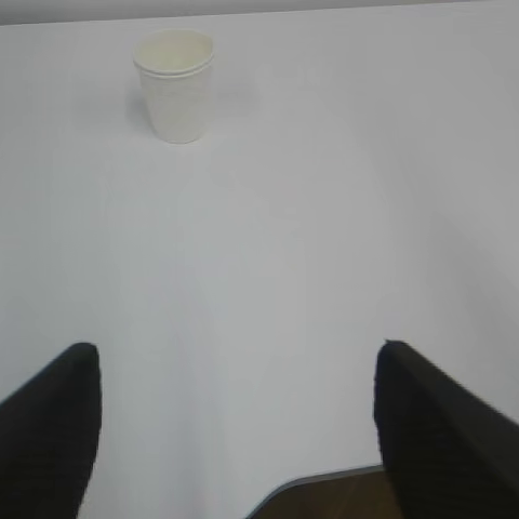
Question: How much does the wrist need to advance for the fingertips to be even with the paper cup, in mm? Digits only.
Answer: 385

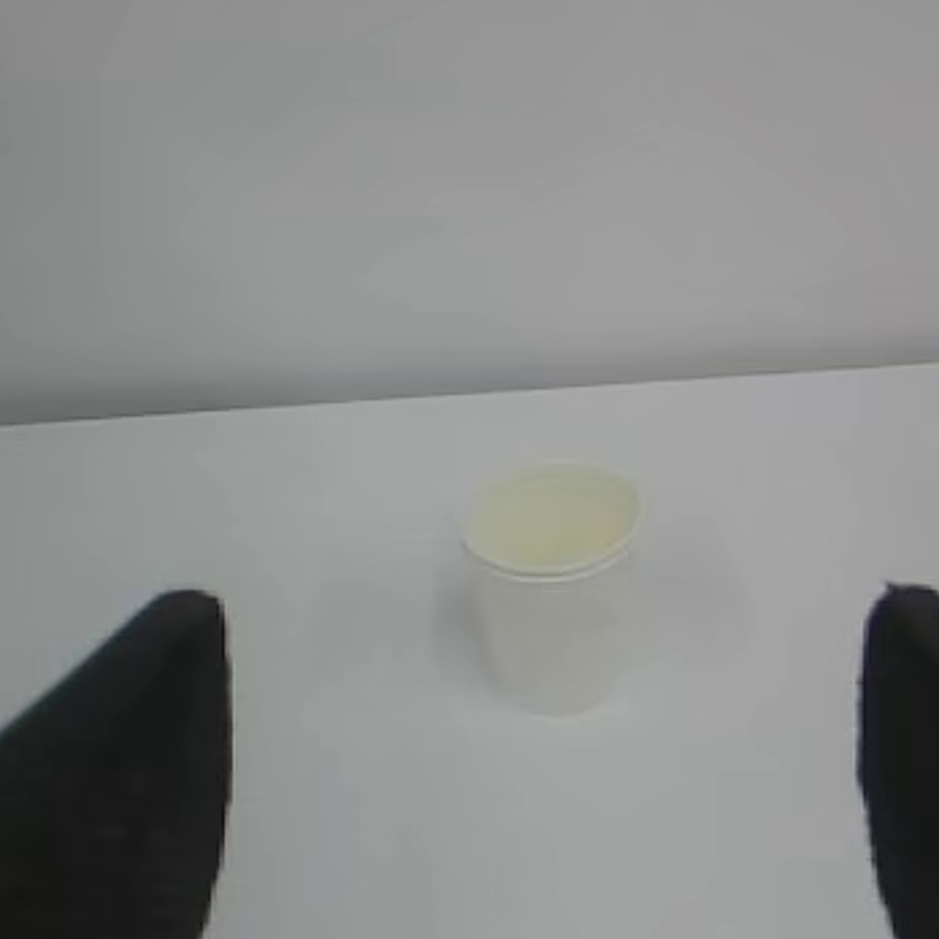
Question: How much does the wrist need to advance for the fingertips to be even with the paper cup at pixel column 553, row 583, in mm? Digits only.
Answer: 331

